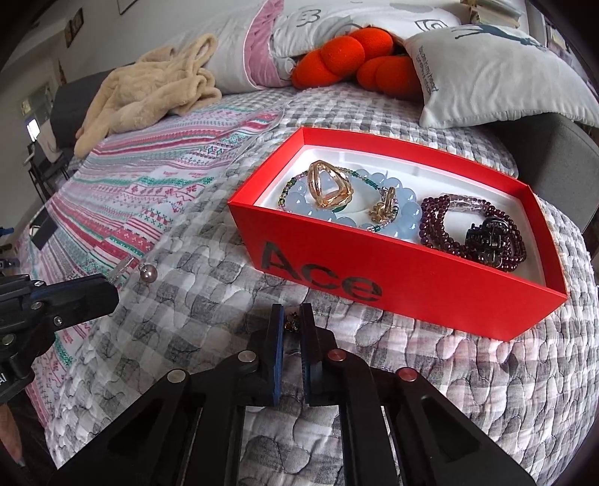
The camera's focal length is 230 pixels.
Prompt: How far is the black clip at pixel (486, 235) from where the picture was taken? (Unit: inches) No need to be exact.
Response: 3 inches

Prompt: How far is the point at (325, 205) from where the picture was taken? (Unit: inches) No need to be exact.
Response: 5 inches

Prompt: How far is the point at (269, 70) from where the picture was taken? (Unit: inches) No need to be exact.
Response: 23 inches

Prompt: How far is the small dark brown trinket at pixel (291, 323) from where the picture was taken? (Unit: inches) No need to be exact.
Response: 5 inches

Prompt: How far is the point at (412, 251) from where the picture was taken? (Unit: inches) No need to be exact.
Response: 3 inches

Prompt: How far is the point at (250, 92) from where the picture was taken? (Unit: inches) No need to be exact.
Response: 26 inches

